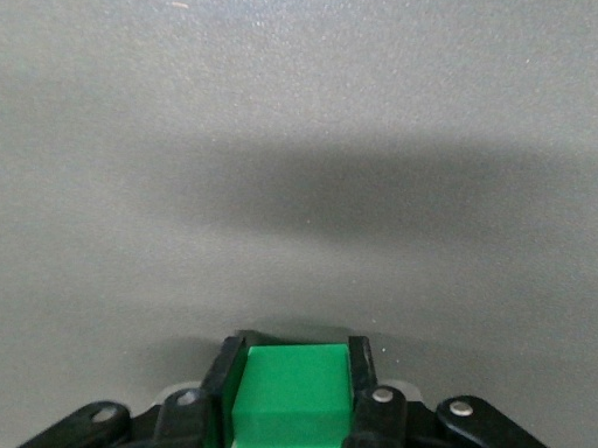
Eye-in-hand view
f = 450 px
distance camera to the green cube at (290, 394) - 13.9 centimeters
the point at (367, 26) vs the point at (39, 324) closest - The point at (367, 26)
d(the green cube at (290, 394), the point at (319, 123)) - 8.4 centimeters
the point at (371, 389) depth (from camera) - 12.0 centimeters
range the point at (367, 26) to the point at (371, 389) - 10.2 centimeters
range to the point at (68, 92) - 14.4 centimeters
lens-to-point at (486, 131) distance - 13.5 centimeters
